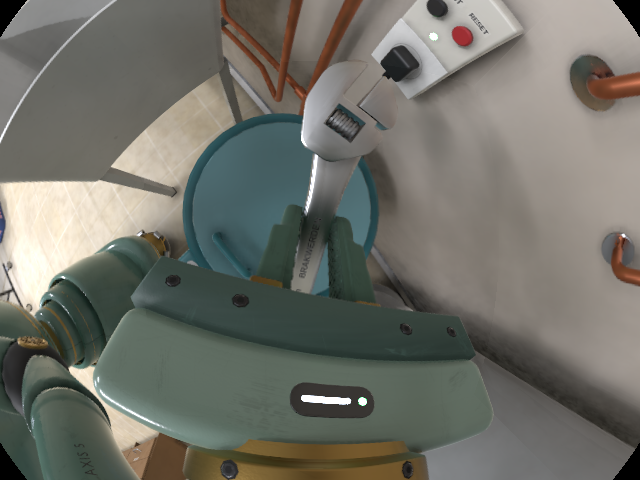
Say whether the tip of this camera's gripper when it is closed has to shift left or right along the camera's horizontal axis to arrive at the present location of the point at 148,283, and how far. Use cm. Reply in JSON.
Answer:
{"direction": "left", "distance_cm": 4.5}

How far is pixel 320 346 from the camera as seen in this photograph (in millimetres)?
53

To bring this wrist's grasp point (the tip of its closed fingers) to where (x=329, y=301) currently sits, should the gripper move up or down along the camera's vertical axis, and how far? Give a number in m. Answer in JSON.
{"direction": "down", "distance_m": 0.029}

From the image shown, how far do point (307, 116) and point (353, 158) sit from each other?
3.7cm

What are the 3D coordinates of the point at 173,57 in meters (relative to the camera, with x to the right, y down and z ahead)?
(-0.261, -0.325, 0.253)

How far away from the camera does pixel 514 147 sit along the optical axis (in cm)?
19.8

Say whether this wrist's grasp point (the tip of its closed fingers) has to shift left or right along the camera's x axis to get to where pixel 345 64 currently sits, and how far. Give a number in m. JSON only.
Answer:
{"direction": "right", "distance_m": 0.018}

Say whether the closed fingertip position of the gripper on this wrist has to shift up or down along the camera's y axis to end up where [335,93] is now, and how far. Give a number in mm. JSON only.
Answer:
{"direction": "up", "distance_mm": 73}

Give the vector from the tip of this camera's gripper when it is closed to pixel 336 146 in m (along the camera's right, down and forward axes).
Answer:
(0.012, -0.043, -0.028)

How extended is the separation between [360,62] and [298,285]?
153 mm

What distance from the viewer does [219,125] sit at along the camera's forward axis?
2.885 feet

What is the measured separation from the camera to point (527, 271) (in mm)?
292

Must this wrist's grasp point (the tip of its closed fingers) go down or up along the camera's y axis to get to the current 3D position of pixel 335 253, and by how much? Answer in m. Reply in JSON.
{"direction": "down", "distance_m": 0.018}

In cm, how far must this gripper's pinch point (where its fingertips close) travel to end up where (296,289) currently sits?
5.0

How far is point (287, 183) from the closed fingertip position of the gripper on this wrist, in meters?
0.236

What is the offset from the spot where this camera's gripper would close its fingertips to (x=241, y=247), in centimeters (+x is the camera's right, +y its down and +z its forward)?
(-12.7, 2.3, 21.0)

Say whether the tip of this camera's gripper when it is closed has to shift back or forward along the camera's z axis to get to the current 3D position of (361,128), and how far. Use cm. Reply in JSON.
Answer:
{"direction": "back", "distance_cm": 3.0}

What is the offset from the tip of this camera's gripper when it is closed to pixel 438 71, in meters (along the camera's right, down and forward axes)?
(0.136, -0.178, 0.030)

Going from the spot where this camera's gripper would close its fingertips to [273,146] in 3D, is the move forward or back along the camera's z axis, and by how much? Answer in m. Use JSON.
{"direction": "forward", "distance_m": 0.203}

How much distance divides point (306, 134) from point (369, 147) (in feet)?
0.123
